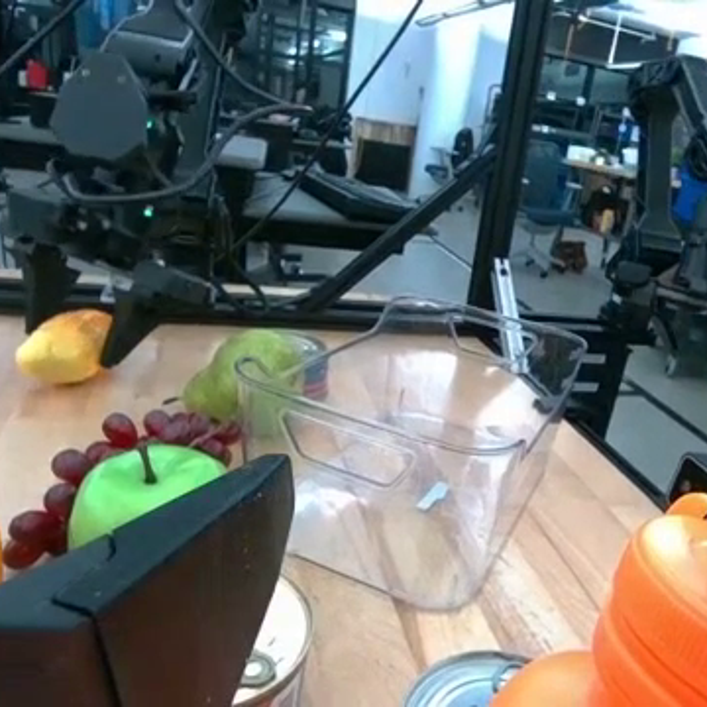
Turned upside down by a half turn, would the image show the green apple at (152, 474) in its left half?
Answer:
no
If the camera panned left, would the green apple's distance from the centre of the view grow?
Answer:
no
